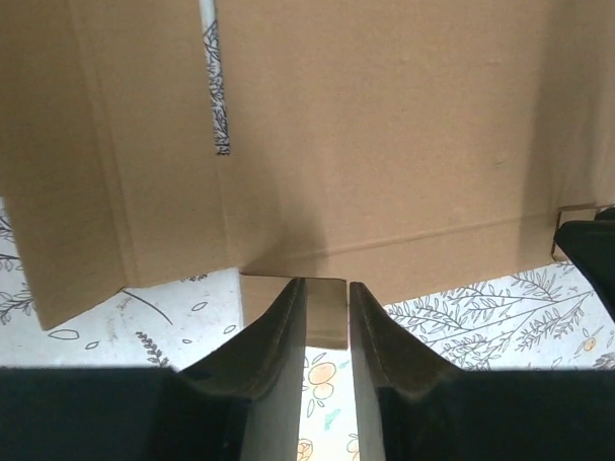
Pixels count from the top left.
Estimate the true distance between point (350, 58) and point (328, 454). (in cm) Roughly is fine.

Estimated: 18 cm.

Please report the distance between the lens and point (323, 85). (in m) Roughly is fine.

I'd estimate 0.15 m.

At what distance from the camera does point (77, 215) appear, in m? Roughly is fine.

0.13 m or so.

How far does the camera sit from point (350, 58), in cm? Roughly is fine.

Roughly 15 cm from the viewpoint.

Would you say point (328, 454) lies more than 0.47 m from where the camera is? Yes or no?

No

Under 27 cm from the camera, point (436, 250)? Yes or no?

Yes

